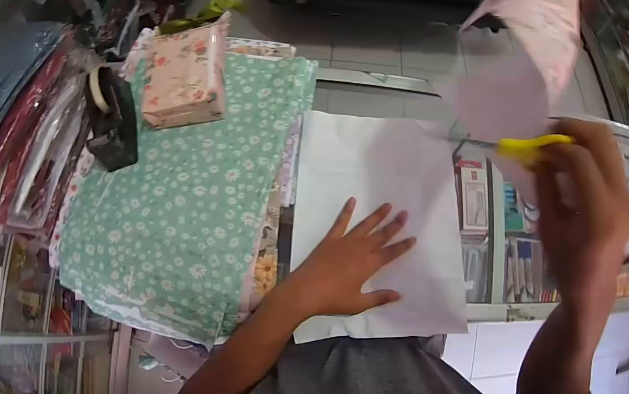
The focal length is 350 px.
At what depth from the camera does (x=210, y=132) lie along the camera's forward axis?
0.515m

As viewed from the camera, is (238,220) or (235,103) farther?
(235,103)

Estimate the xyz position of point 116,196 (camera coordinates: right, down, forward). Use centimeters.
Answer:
(-30.7, 0.3, 47.9)

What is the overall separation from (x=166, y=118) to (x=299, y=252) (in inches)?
11.23

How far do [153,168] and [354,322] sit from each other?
0.372 m

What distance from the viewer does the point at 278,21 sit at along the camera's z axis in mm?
1720

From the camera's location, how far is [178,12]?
158.0 cm

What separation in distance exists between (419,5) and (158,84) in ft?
4.986

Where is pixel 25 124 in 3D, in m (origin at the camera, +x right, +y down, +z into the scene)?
(-0.437, -0.102, 0.382)

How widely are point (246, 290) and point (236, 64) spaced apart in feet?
1.211

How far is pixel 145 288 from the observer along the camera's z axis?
1.471 feet

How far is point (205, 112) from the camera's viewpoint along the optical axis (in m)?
0.491

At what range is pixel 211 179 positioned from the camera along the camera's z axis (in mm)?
485

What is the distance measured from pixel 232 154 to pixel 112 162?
0.192m

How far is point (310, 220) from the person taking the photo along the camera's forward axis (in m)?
0.470

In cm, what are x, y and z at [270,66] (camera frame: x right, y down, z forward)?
(-7.2, -21.6, 54.5)

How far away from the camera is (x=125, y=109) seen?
49.4cm

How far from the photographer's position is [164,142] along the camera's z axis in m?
0.513

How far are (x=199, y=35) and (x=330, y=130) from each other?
0.262 m

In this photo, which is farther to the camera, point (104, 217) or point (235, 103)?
point (235, 103)
